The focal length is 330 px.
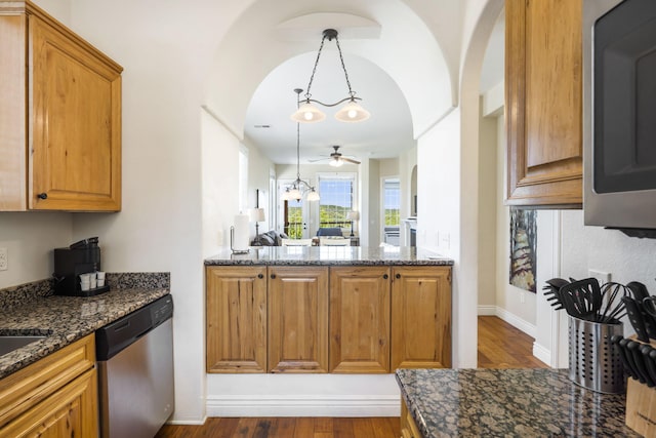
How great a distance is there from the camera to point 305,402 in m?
2.28

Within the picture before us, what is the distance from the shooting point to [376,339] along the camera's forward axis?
225cm

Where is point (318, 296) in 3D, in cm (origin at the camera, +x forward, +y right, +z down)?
(226, -7, 54)

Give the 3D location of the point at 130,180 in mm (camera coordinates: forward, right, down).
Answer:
(2150, -1295, -256)

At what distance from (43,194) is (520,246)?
4287 millimetres

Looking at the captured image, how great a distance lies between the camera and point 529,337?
370 cm

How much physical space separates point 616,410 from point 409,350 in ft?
4.91

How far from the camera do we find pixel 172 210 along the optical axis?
2.16 m

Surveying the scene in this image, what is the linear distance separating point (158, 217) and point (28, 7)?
1187mm

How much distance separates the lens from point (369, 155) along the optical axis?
9.17m

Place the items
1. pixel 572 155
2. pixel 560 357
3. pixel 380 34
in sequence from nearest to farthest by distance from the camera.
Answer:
pixel 572 155
pixel 560 357
pixel 380 34

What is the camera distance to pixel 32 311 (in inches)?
63.7

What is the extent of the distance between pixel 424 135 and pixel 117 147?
231 centimetres

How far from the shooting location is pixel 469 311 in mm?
2209

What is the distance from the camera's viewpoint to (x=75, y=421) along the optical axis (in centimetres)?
136

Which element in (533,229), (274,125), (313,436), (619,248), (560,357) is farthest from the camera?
(274,125)

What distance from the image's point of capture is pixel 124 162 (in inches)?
84.4

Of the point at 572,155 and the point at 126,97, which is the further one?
the point at 126,97

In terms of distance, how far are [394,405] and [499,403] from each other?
5.43 feet

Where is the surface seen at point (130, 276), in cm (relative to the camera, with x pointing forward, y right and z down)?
(216, -130, 38)

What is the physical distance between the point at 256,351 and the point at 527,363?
2561 millimetres

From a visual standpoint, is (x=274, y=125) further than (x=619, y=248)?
Yes
